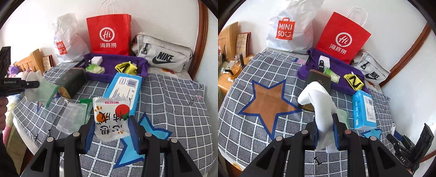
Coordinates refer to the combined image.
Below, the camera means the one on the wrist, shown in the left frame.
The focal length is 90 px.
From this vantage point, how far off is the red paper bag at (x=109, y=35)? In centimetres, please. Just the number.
42.1
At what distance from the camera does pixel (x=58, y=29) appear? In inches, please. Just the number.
14.5
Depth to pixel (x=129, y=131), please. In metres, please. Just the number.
0.097
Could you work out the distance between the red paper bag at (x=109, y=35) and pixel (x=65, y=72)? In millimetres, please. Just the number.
316
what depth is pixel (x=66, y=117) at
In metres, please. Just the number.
0.247
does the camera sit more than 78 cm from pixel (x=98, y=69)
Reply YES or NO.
NO
